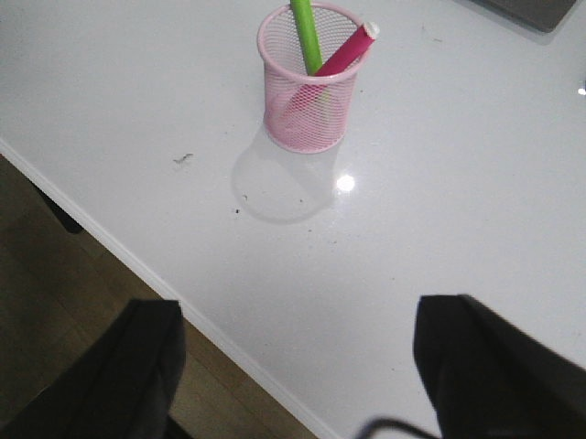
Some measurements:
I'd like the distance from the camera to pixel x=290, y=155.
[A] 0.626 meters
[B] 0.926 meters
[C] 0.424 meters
[C] 0.424 meters

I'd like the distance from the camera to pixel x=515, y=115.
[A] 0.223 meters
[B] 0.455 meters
[B] 0.455 meters

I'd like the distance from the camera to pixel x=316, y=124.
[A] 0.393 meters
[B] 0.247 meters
[A] 0.393 meters

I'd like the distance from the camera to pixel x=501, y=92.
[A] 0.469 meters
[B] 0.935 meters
[A] 0.469 meters

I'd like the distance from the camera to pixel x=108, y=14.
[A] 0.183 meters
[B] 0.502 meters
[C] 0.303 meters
[B] 0.502 meters

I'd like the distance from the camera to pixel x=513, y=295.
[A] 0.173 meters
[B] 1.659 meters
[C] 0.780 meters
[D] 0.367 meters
[D] 0.367 meters

